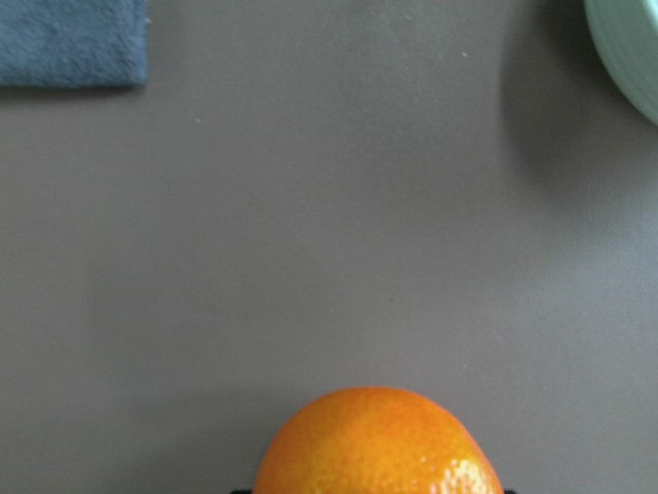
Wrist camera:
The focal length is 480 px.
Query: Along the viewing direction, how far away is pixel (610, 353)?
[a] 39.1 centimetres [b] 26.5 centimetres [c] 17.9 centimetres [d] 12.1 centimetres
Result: [c] 17.9 centimetres
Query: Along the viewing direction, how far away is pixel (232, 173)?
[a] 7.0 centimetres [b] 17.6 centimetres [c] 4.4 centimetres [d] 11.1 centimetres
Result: [b] 17.6 centimetres
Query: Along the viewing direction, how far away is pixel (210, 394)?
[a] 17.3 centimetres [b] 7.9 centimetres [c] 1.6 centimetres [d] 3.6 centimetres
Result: [a] 17.3 centimetres
